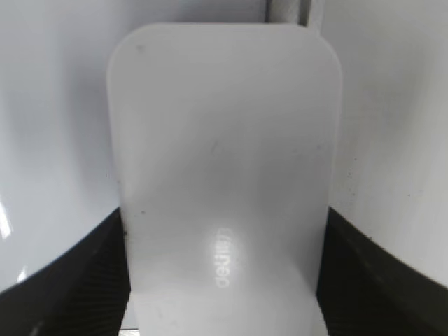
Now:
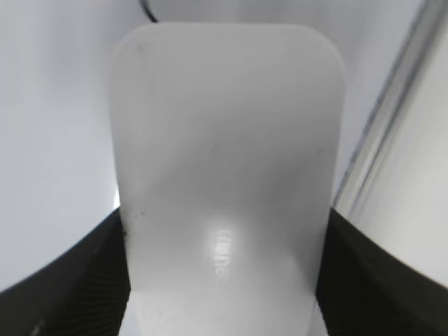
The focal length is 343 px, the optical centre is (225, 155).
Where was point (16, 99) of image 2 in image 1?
out of view
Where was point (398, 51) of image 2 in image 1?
out of view
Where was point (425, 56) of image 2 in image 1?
out of view
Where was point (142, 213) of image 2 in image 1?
moved
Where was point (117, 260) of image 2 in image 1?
on the gripper
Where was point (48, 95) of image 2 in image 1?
out of view
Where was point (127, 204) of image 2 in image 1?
moved
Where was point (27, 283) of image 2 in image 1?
on the gripper
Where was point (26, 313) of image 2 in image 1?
on the gripper
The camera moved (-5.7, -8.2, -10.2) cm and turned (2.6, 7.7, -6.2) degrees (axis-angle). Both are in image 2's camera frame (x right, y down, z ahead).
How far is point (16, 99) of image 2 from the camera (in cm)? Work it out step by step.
Match in image 1: out of view, so can't triangulate
Depth: about 16.8 cm
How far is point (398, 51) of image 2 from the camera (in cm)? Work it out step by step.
Match in image 1: out of view, so can't triangulate
Depth: about 18.7 cm
